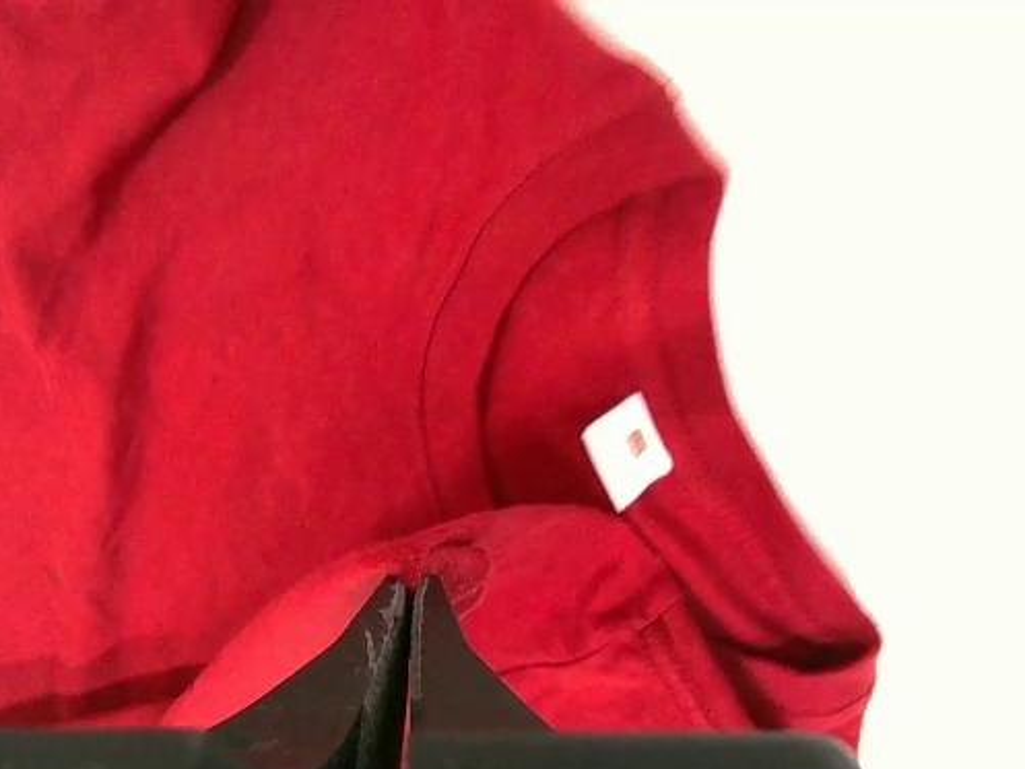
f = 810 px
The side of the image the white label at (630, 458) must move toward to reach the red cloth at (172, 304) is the left.
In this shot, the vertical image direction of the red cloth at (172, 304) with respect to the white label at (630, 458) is up.
